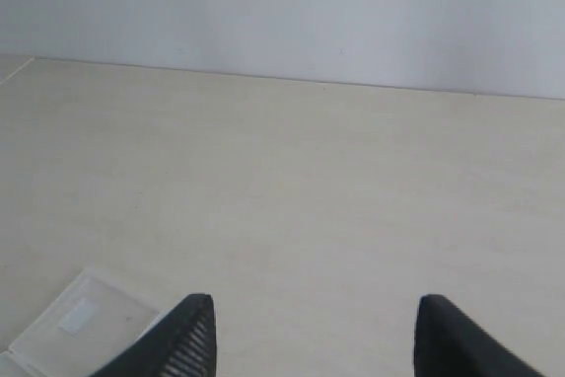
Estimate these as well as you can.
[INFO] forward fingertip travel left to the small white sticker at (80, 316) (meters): 0.296
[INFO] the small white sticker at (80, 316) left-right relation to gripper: left
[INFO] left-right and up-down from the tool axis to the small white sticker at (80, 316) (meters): 0.218 left, 0.197 down
